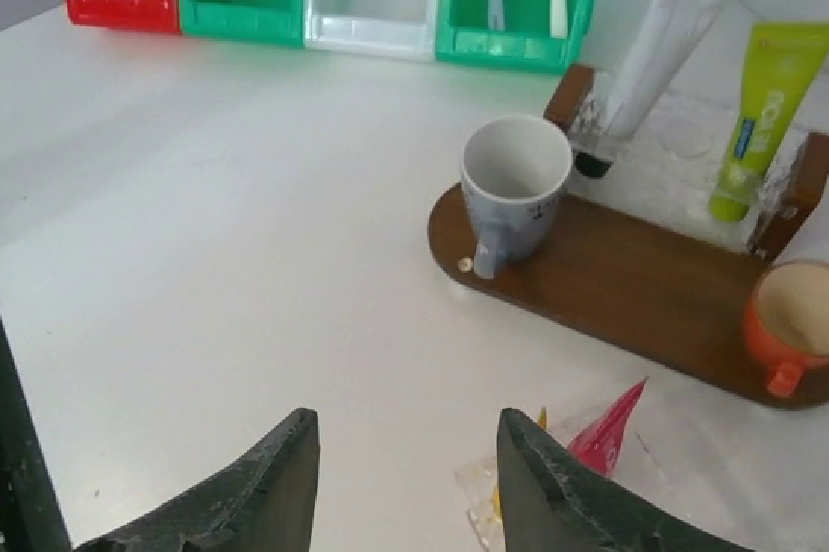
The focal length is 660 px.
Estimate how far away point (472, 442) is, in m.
0.445
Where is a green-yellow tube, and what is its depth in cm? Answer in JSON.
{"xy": [787, 47], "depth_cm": 37.4}
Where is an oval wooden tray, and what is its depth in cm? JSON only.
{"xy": [644, 287], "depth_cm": 45.7}
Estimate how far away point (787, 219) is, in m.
0.435
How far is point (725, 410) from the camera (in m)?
0.439
